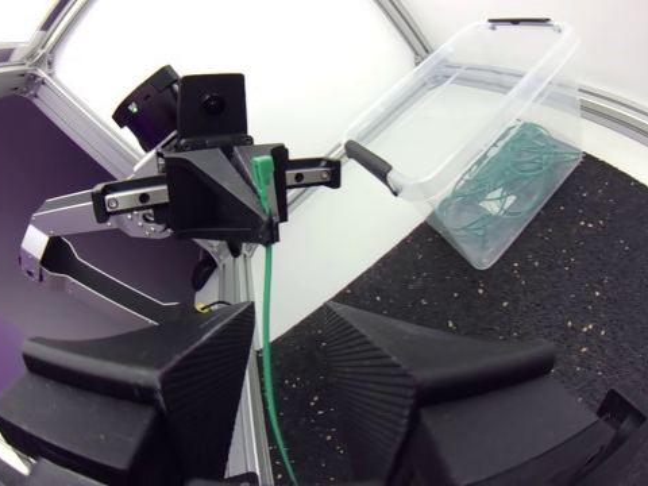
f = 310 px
**The spot at (58, 178) is it farther from camera than the spot at (439, 18)? Return a boolean.**
True

**What depth would a depth sensor at the camera report for the spot at (250, 259)?**
75.4 centimeters.

**Is the spot at (278, 338) less than 120 centimeters from the camera? Return a boolean.**
True

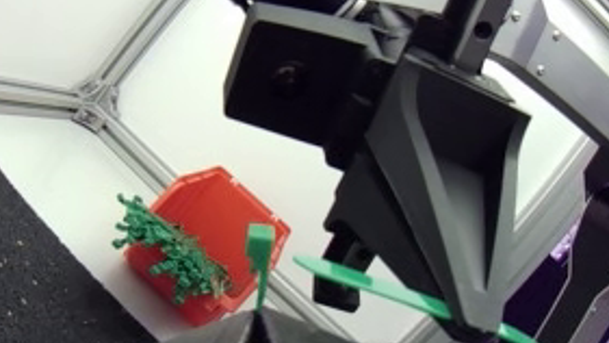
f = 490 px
**The spot at (66, 307) is it farther from camera than the spot at (44, 100)? Return a boolean.**
False

**What depth would a depth sensor at the camera report for the spot at (592, 14)?**
74.2 centimeters.

**Is the spot at (293, 87) less than 10 centimeters from the camera? Return a boolean.**
False

